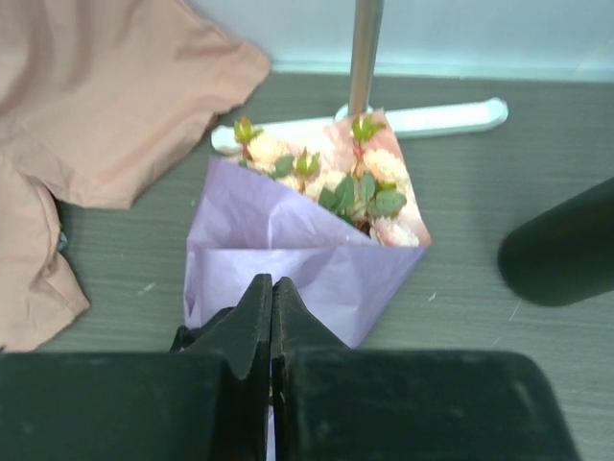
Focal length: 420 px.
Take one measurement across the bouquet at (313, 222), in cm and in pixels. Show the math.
Real size: about 27.3 cm
Endpoints: (196, 209), (429, 236)
Size in pixels = sqrt((429 - 196)^2 + (236 - 209)^2) = 235 px
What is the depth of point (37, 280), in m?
0.49
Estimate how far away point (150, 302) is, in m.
0.50
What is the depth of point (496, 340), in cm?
45.6
